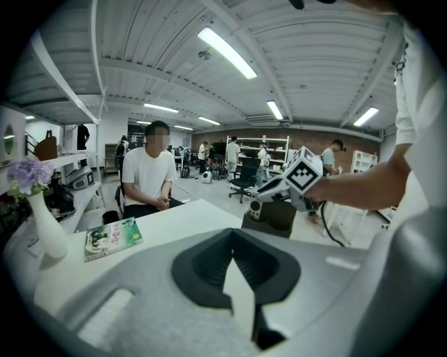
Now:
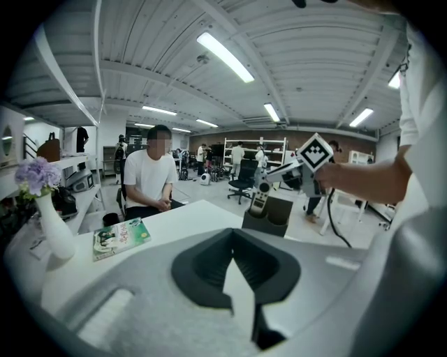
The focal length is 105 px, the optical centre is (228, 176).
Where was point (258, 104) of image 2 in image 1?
[261, 102]
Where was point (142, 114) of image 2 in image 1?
[144, 112]
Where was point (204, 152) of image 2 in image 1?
[206, 150]
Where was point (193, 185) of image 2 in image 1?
[194, 183]
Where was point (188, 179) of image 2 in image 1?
[190, 177]
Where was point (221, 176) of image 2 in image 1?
[223, 174]
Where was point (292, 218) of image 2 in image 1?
[296, 218]
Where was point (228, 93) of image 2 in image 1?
[231, 90]
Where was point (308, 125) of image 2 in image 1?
[312, 124]
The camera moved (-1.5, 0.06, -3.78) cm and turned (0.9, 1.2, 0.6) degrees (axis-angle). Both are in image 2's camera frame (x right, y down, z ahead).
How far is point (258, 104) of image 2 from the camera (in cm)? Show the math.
Same point in image 1: (261, 102)
Lens distortion: too large to triangulate
Estimated depth: about 303.5 cm
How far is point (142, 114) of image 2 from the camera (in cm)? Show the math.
Same point in image 1: (144, 112)
Lens distortion: too large to triangulate
Estimated depth: about 367.0 cm
